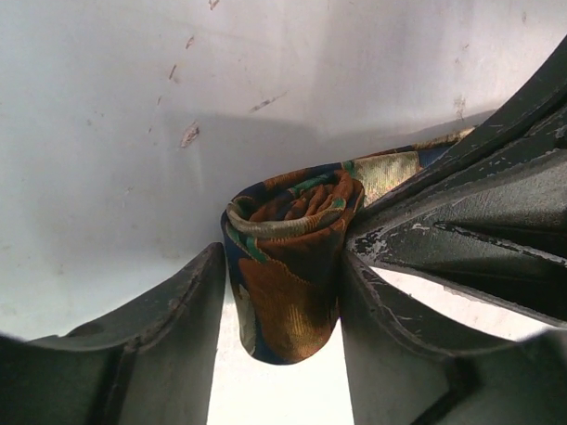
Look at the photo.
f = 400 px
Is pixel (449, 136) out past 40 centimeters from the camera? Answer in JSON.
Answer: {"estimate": false}
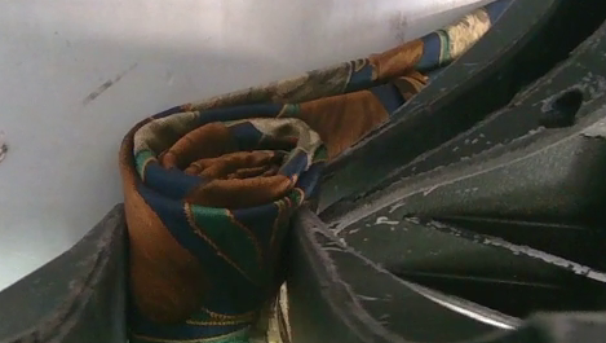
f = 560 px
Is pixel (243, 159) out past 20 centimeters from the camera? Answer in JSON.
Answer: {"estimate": false}
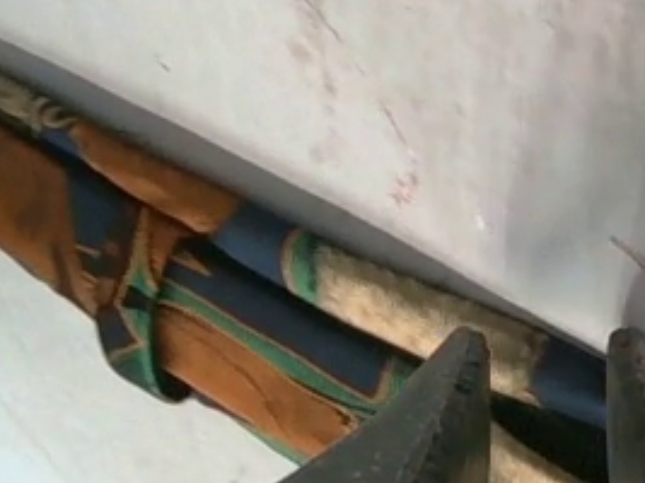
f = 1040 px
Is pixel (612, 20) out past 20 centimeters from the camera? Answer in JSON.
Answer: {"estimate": false}
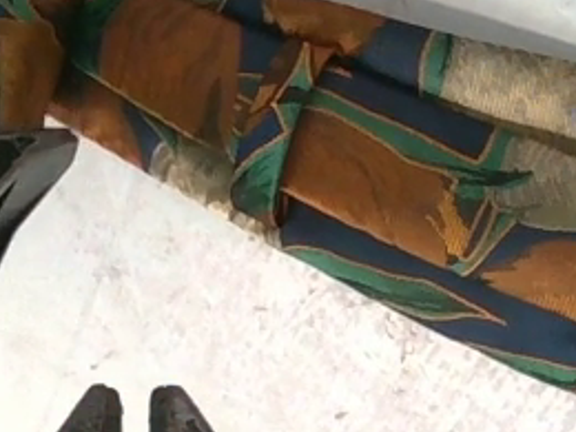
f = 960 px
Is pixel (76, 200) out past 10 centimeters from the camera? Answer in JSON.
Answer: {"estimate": true}
